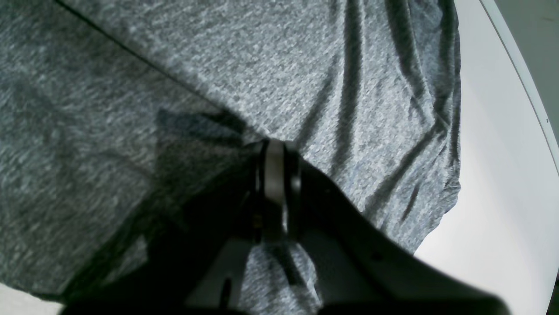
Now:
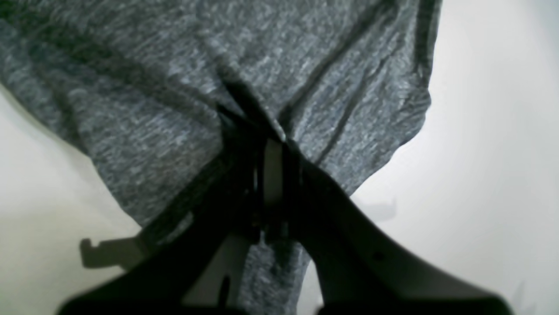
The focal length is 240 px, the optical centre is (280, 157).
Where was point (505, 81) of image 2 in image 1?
[474, 242]
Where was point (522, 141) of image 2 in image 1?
[491, 287]
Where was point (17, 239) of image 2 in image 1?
out of view
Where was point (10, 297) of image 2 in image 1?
out of view
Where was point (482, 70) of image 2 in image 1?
[459, 239]
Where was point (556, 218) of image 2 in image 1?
out of view
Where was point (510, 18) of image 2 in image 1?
[470, 191]
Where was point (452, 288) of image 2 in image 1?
on the gripper
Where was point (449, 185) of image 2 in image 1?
out of view
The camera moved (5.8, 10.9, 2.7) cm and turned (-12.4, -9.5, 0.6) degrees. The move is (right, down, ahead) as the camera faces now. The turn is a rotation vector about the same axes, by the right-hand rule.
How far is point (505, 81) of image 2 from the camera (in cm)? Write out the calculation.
In image 1: (474, 242)
Lens distortion: small
With the camera's turn undone = (474, 242) rotated by (12.4, 9.5, -0.6) degrees = (537, 193)
Parallax in y = 193 - 81 = 112 px
Pixels from centre = 193 - 157 = 36 px
Depth = (focal length × move down - pixels from centre × move ahead) / parallax = (240 × 10.9 - 36 × 2.7) / 112 = (2616 - 97.2) / 112 = 2518.8 / 112 = 22.5 cm
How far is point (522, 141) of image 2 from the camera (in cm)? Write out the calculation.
In image 1: (491, 287)
Lens distortion: small
With the camera's turn undone = (491, 287) rotated by (12.4, 9.5, -0.6) degrees = (549, 240)
Parallax in y = 240 - 141 = 99 px
Pixels from centre = 240 - 157 = 83 px
Depth = (focal length × move down - pixels from centre × move ahead) / parallax = (240 × 10.9 - 83 × 2.7) / 99 = (2616 - 224.1) / 99 = 2391.9 / 99 = 24.2 cm
